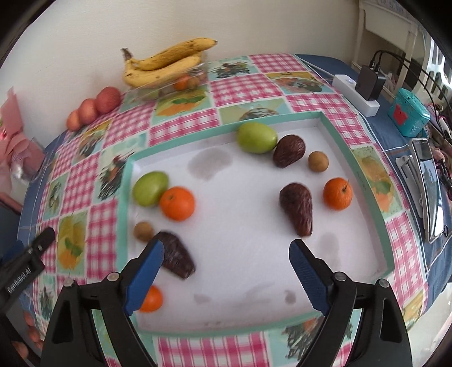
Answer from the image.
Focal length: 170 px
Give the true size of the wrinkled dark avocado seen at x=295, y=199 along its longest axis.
Approximately 48 mm
